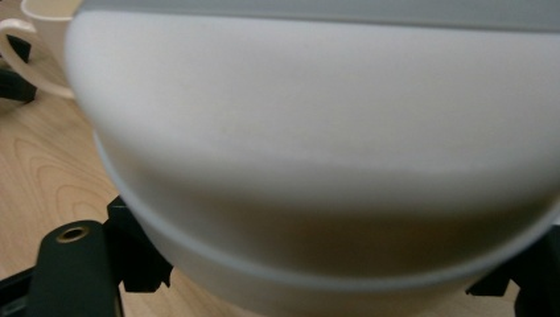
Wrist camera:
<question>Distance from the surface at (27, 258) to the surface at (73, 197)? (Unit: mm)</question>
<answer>42 millimetres</answer>
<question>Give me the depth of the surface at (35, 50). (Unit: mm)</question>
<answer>314 millimetres</answer>
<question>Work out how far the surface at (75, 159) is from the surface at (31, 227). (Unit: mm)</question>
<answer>56 millimetres</answer>
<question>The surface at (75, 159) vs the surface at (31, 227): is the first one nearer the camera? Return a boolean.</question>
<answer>false</answer>
